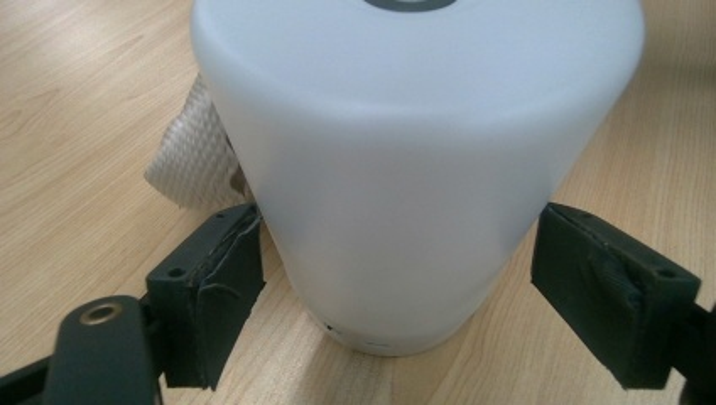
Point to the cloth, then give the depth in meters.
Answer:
(191, 152), 0.133 meters

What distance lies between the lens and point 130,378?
49mm

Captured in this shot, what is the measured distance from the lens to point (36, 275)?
0.163 meters

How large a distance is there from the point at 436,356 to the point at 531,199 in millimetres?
101

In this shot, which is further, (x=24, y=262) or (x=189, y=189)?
(x=24, y=262)

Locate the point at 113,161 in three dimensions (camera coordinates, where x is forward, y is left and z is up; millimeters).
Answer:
(202, 135, 23)

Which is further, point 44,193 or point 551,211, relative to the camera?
point 44,193

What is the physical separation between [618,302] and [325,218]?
57 millimetres

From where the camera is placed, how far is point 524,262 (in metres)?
0.164

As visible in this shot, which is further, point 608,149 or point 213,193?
point 608,149

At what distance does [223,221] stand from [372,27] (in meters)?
0.056

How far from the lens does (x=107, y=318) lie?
0.061 meters

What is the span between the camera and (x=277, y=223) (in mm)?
74

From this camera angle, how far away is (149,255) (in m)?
0.168

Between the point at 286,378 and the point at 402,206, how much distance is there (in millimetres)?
106

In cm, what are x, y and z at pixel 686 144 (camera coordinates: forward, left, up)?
(20.5, -18.6, 3.2)

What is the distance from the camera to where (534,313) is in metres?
0.151

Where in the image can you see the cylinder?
[406, 169]

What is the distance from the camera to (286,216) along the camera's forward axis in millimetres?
68
